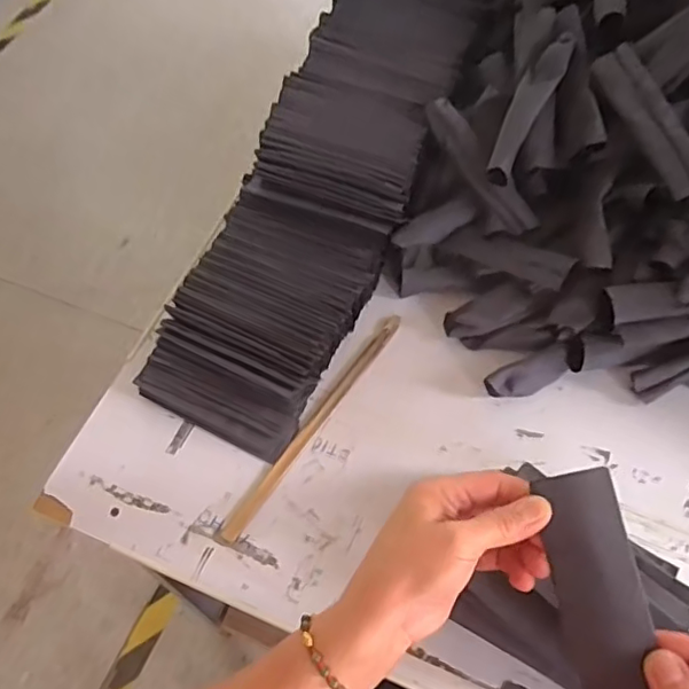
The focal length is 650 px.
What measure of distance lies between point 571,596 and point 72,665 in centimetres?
114.8

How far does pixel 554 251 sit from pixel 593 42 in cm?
19.0

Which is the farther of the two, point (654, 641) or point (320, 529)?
point (320, 529)

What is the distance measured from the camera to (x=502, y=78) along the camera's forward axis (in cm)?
70.2

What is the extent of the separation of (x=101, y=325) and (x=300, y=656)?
4.405 feet

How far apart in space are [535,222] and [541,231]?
27 mm

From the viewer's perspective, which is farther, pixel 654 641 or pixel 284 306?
pixel 284 306

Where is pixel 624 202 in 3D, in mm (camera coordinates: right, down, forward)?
(256, -125, 637)

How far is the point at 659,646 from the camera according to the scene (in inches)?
13.12

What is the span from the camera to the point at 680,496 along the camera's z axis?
55.9 cm

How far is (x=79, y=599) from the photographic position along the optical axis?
1.235 m

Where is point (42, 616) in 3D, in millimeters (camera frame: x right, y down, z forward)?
(-608, 547, 1220)

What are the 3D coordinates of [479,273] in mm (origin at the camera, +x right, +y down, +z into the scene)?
(129, -63, 650)

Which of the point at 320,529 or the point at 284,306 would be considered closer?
the point at 320,529

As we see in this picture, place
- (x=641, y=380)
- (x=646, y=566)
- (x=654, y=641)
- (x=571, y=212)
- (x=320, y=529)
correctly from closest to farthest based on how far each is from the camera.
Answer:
(x=654, y=641)
(x=646, y=566)
(x=320, y=529)
(x=641, y=380)
(x=571, y=212)

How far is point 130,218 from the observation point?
1858 millimetres

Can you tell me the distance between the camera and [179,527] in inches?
21.37

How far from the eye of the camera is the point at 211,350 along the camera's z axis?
0.597 meters

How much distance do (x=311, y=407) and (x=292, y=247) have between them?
15.9 centimetres

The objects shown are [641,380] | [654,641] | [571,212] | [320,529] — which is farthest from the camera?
[571,212]

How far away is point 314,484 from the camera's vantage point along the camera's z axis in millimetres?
565

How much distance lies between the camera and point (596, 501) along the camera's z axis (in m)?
0.362

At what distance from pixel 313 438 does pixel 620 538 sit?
297 millimetres
